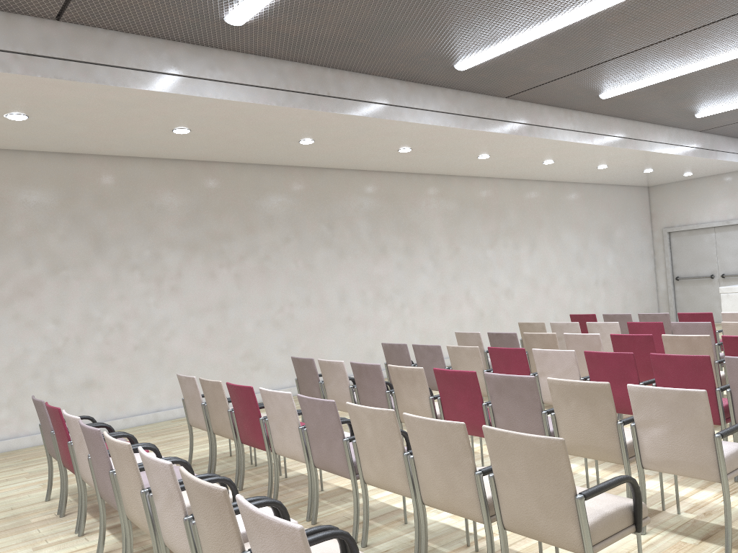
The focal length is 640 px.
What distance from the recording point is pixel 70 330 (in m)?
7.85

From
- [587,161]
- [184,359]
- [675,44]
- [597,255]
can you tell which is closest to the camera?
[675,44]

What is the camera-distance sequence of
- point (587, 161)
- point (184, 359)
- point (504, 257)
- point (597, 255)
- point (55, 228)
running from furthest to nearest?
point (597, 255)
point (504, 257)
point (587, 161)
point (184, 359)
point (55, 228)

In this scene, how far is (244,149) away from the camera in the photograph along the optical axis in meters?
8.47

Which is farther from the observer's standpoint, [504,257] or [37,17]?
[504,257]

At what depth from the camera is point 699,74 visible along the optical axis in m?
8.42

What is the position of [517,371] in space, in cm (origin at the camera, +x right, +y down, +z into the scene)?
(139, 88, 595)

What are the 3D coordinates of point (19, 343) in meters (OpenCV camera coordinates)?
(-4.10, 0.78, 7.50)

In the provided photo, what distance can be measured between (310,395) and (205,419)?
4.09 ft

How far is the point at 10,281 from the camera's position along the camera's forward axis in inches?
295

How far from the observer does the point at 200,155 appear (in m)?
8.65

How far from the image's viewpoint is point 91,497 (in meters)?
5.31

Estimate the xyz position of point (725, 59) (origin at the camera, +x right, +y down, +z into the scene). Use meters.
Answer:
(4.31, -2.64, 7.74)

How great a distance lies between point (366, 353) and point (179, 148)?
4460mm

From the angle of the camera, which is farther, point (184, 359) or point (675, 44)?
point (184, 359)

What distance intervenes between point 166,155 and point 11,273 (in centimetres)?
238

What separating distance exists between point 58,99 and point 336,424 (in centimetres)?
414

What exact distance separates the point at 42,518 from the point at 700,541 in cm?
454

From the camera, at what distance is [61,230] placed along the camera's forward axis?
7854mm

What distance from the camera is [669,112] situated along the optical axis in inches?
411

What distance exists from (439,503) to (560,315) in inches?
437

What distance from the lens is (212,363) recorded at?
893 cm

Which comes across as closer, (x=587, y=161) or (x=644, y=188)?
(x=587, y=161)
